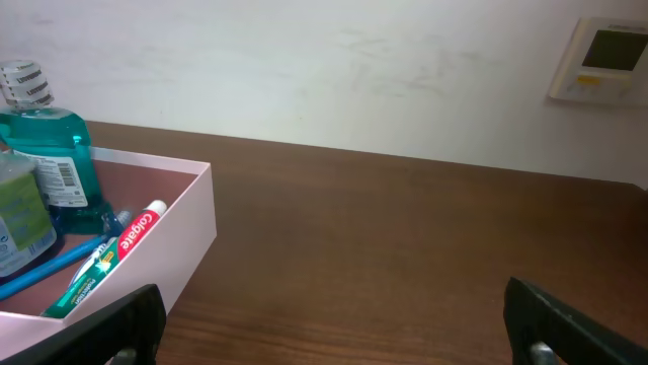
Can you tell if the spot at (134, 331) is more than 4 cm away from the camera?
Yes
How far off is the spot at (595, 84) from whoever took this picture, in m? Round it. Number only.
0.52
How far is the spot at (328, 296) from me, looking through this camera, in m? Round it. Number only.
0.31
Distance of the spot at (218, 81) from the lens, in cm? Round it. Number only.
58
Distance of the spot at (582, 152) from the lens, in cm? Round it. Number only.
59
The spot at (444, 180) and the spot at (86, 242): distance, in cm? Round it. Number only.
50
